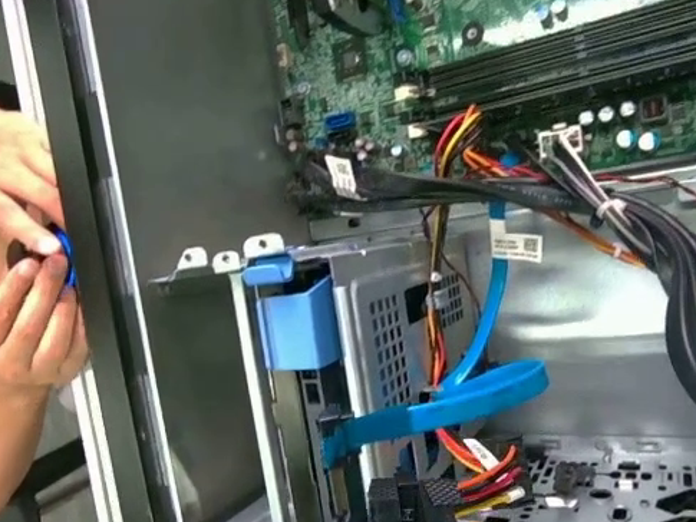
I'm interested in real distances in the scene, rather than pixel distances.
straight-line distance the spot at (152, 445) to the spot at (472, 208): 20.1 centimetres.
depth to the spot at (530, 247): 25.2 centimetres.
the spot at (352, 370)/the spot at (472, 208) farther from lens: The spot at (472, 208).
